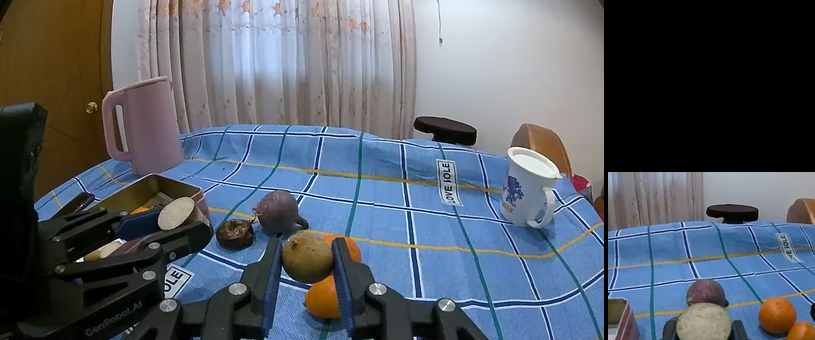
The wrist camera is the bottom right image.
<question>From this vantage point, how far off is the purple fruit near <705, 292>?
A: 6.0 inches
B: 12.6 inches
C: 4.2 inches
D: 8.7 inches</question>
<answer>D</answer>
<question>Distance of the point at <677, 219> from the lens?
A: 120.5 inches
B: 81.6 inches
C: 55.3 inches
D: 37.4 inches</question>
<answer>B</answer>
<question>I want to know how far the point at <779, 202> is from the camera.
A: 205.5 inches
B: 94.0 inches
C: 43.0 inches</question>
<answer>B</answer>
<question>What distance separates the stool near <731, 212> from the camera?
A: 80.5 inches
B: 51.8 inches</question>
<answer>A</answer>
<question>How far from the stool near <731, 212> is the point at <677, 219>?
A: 5.6 inches
B: 11.5 inches
C: 23.6 inches</question>
<answer>C</answer>
<question>Distance of the point at <673, 338> from the lens?
A: 2.3 inches
B: 3.7 inches</question>
<answer>B</answer>
<question>How far from the camera would you say the point at <646, 173> is?
A: 28.1 inches
B: 56.4 inches
C: 14.0 inches</question>
<answer>B</answer>
